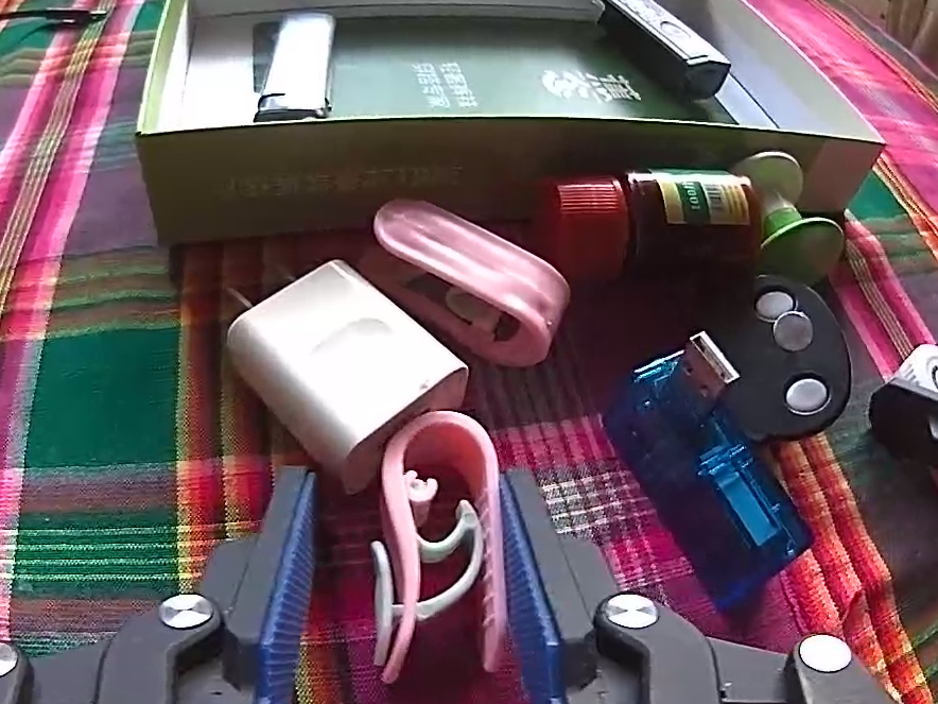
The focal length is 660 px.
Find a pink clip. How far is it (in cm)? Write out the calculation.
Position in the image: (446, 270)
Endpoints: (373, 232), (555, 332)
Span in the image = sqrt((555 - 373)^2 + (332 - 232)^2) = 208 px
Real span: about 4.5 cm
Distance = focal length * real span / span in the image = 660 * 4.5 / 208 = 14.3 cm
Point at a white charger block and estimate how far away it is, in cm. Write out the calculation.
Position in the image: (328, 350)
Endpoints: (281, 422), (404, 311)
Span in the image = sqrt((404 - 281)^2 + (422 - 311)^2) = 166 px
Real span: about 3.3 cm
Distance = focal length * real span / span in the image = 660 * 3.3 / 166 = 13.1 cm
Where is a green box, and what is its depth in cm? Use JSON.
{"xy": [475, 73], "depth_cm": 23.0}
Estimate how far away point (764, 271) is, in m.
0.159
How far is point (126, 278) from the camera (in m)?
0.161
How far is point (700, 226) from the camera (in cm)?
14.9
